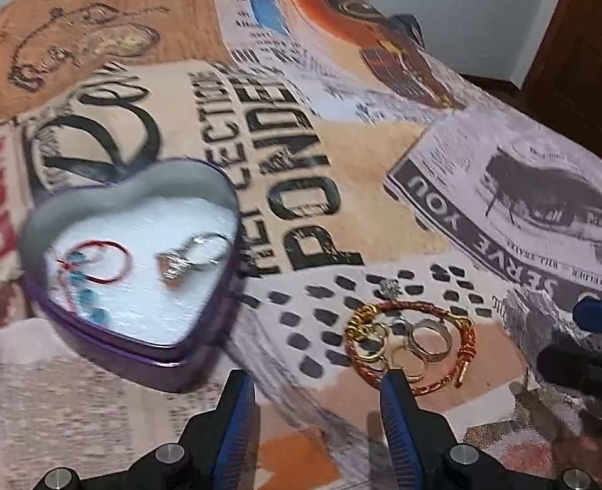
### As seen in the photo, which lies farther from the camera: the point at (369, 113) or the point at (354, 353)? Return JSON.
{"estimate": "point at (369, 113)"}

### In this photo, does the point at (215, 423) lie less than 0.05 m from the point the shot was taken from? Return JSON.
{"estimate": false}

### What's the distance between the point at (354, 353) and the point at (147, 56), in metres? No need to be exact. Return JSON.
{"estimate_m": 0.45}

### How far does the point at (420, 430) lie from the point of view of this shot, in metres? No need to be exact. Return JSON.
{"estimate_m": 0.08}

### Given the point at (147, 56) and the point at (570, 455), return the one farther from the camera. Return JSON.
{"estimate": "point at (147, 56)"}

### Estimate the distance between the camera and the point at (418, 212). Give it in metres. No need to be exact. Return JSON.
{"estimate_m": 0.23}

